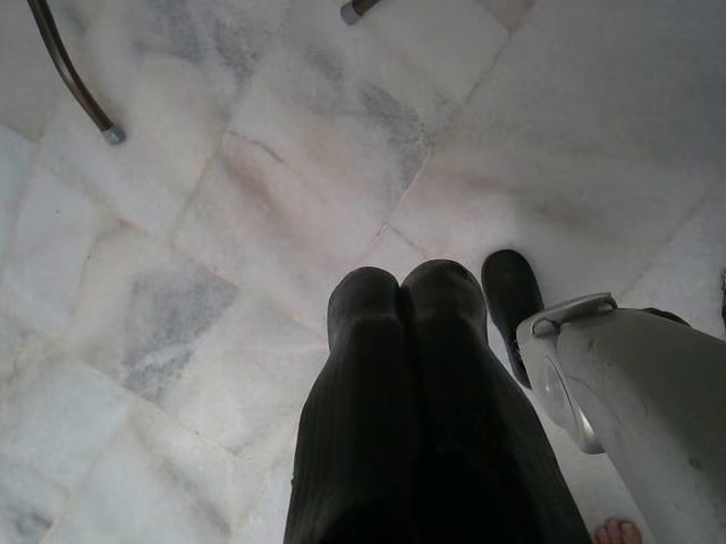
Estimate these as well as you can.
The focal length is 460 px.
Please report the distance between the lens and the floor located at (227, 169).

63.4 centimeters

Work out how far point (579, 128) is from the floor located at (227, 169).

45.5 centimeters

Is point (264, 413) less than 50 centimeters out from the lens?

no

